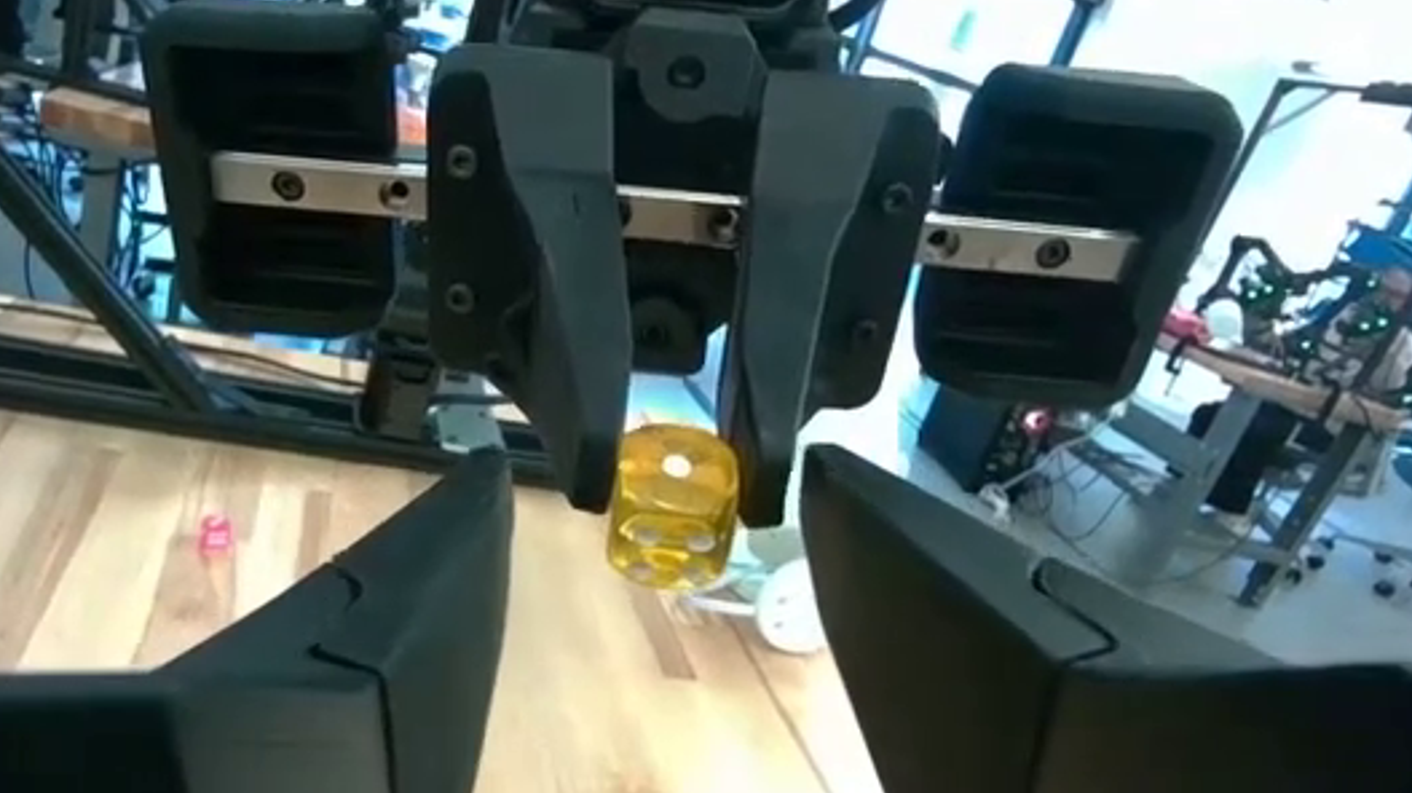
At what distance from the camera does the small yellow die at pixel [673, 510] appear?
90mm.
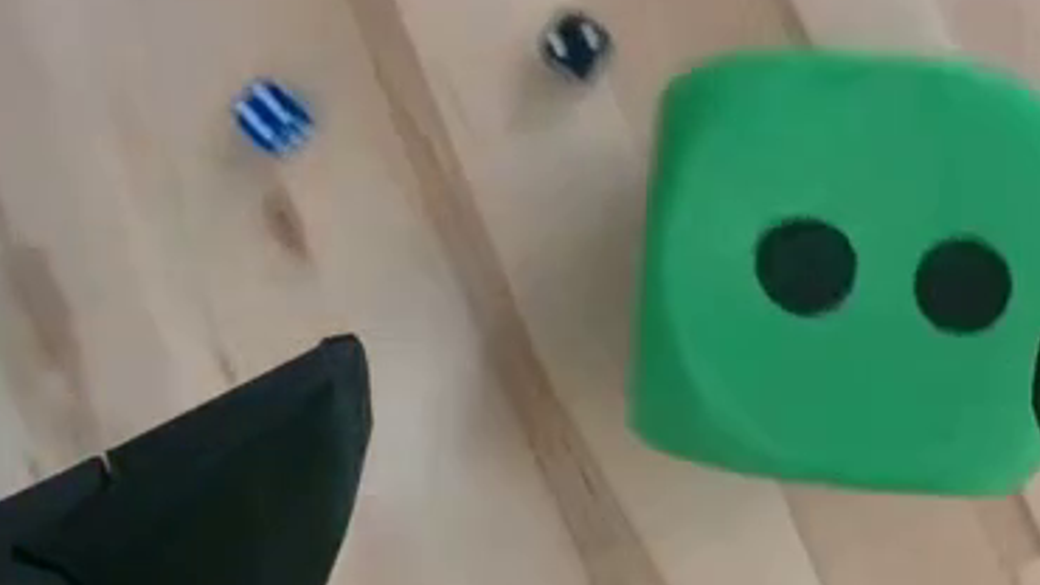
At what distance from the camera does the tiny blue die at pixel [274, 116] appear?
226mm.
